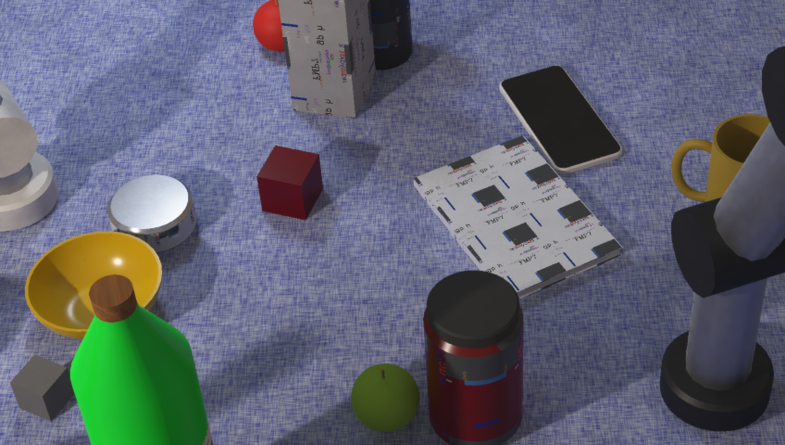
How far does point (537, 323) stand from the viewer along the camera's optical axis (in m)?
1.39

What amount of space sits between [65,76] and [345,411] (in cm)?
59.0

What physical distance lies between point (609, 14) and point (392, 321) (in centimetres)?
52.0

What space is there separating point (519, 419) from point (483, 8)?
609 mm

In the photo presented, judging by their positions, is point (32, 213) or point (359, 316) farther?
point (32, 213)

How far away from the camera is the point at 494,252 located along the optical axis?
1.44 metres

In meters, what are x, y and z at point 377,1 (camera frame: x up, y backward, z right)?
(0.235, -1.594, -0.016)

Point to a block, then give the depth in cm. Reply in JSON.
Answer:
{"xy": [43, 387], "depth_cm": 131.9}

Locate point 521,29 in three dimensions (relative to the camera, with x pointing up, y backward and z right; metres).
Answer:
(0.220, -1.703, 0.147)

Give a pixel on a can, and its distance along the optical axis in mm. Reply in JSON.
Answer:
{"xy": [154, 211], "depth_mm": 1472}

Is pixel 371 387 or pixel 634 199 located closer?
pixel 371 387

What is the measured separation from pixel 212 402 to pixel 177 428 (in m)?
0.27

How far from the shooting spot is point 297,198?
1.48m

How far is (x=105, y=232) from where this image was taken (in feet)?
4.75

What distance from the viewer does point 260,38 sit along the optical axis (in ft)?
5.49

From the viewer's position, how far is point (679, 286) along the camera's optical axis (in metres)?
1.41

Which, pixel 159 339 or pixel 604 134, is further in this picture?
pixel 604 134

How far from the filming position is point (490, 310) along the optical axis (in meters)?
1.20

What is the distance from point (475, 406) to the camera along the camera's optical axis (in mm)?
1239
